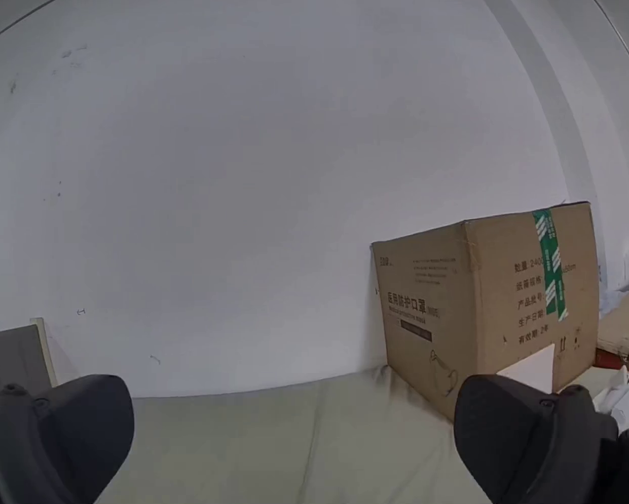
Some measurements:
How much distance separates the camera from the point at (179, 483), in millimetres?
462

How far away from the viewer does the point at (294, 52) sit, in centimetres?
115.5

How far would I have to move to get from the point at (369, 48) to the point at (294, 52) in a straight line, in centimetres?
38.2

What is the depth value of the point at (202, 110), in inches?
42.6

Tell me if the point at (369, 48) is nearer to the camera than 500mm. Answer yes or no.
no

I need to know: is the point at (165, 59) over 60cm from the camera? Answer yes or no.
yes

